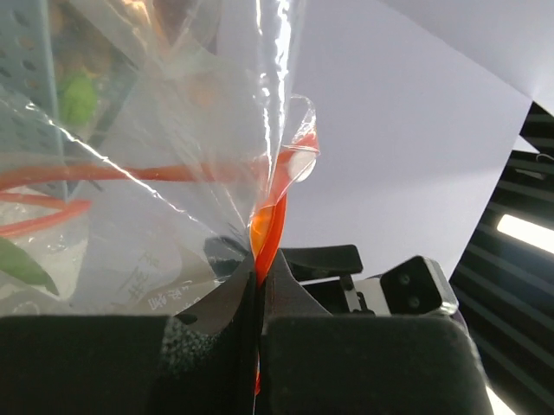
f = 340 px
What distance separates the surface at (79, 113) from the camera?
29.1 cm
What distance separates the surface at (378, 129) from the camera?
78.3 cm
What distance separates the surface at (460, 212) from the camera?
91.4 cm
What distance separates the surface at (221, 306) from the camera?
8.2 cm
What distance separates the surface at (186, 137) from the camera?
33.5 cm
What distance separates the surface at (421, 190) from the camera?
86.1 cm
